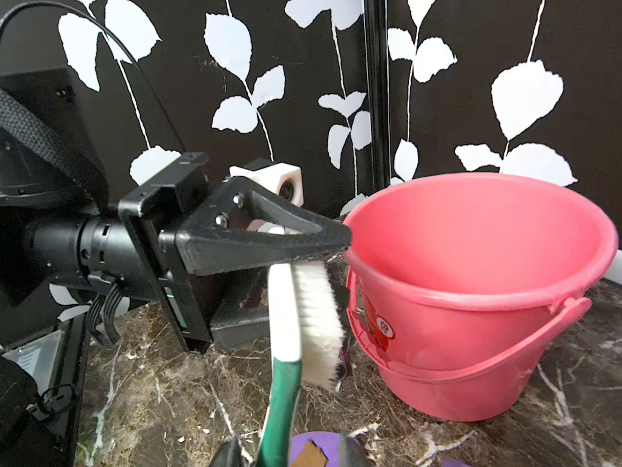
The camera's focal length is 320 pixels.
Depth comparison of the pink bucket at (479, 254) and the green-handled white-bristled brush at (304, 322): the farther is the pink bucket.
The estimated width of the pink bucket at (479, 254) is 207 millimetres.
